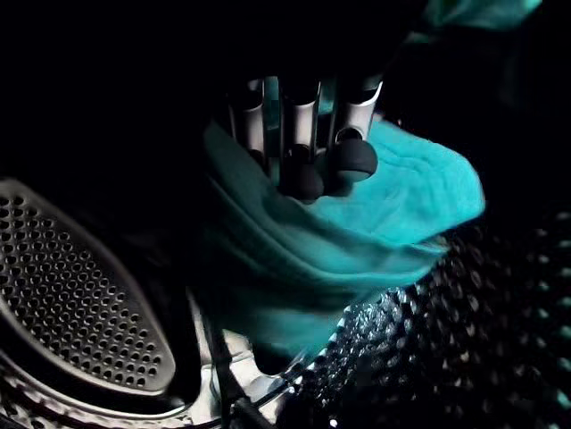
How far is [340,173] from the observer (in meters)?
0.094

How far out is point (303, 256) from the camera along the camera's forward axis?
3.74 inches

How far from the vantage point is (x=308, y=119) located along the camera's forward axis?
8.8 centimetres

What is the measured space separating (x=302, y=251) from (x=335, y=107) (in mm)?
47

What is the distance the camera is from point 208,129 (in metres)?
0.094

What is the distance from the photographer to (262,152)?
0.100 m

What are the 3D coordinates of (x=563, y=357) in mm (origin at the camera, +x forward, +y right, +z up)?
(134, 141, -63)

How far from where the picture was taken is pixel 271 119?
99 mm

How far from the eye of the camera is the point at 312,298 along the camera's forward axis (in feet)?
0.347

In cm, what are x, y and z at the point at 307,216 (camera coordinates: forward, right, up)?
(9.4, 1.2, 0.4)

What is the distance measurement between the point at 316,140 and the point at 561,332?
0.158 m

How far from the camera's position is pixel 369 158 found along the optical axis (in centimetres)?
9.2

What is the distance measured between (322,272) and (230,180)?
0.044 metres

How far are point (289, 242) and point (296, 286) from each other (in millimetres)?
18
